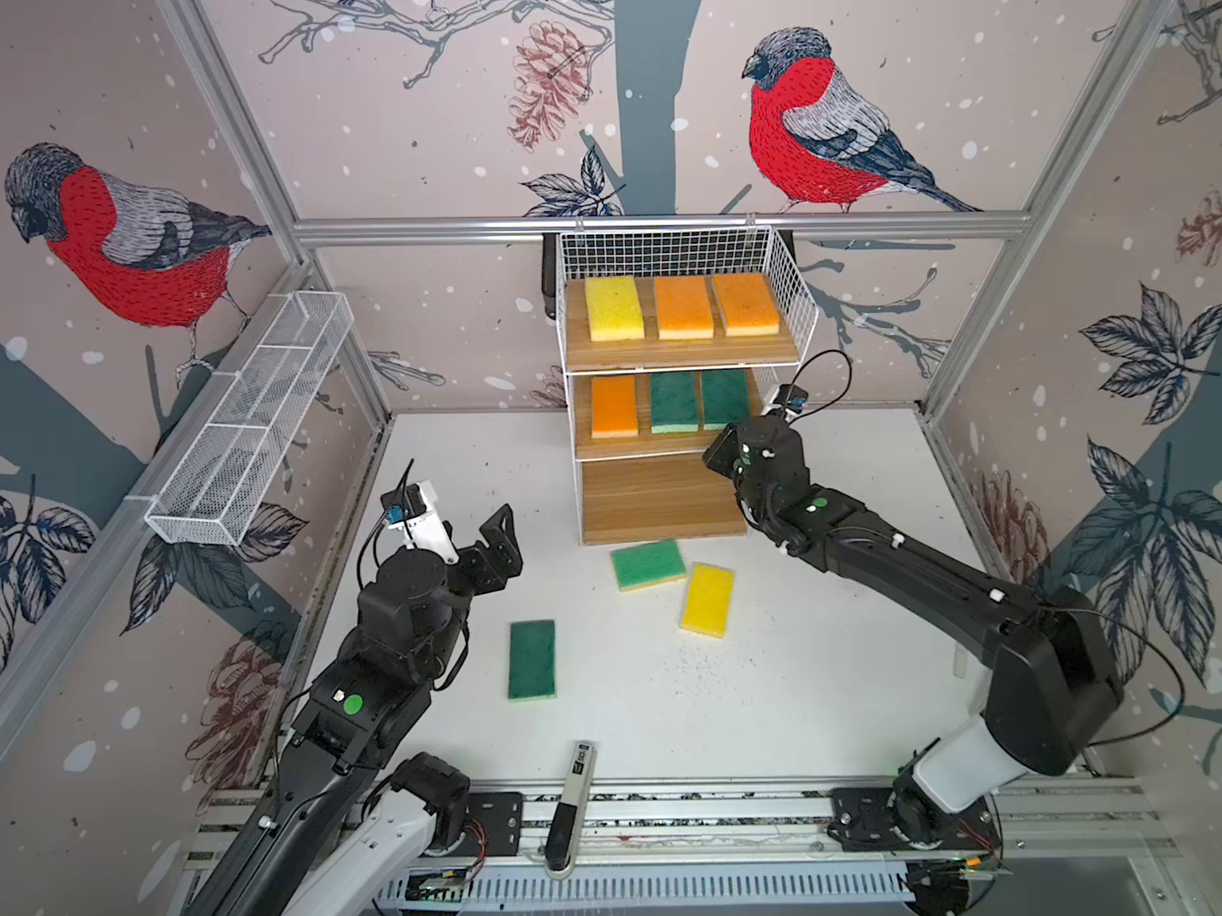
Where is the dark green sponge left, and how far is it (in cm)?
(531, 646), 88.7 cm
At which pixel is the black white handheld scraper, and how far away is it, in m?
(583, 757), 0.767 m
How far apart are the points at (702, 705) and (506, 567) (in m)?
0.41
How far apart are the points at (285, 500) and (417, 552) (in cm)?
59.0
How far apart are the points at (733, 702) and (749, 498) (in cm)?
36.1
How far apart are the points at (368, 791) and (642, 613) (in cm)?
53.7
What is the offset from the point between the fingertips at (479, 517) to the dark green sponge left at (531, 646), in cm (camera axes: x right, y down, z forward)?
3.0, 21.7, 19.4
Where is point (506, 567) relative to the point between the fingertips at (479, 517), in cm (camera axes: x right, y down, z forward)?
4.7, 4.6, -6.8
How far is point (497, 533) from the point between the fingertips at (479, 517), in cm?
9.7
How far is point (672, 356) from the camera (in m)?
0.73
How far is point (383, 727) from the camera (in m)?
0.47
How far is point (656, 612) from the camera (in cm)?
95.2
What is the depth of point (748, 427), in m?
0.65
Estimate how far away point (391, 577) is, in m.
0.49
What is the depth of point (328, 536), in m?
1.09
